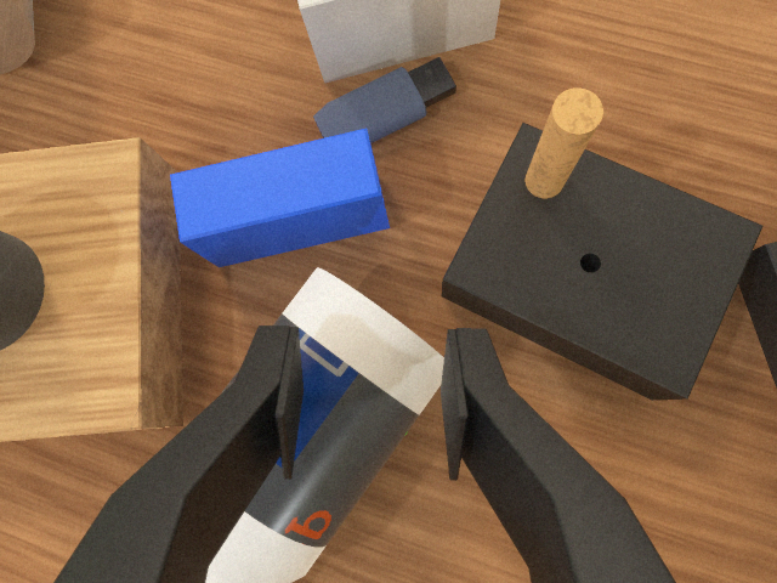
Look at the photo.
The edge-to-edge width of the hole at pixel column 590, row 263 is 0.5 centimeters.
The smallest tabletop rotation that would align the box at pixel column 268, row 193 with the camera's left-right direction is 12°.
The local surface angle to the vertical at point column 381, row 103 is 90°.
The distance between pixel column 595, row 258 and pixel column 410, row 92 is 7.8 centimeters.
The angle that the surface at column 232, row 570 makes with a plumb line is 53°.
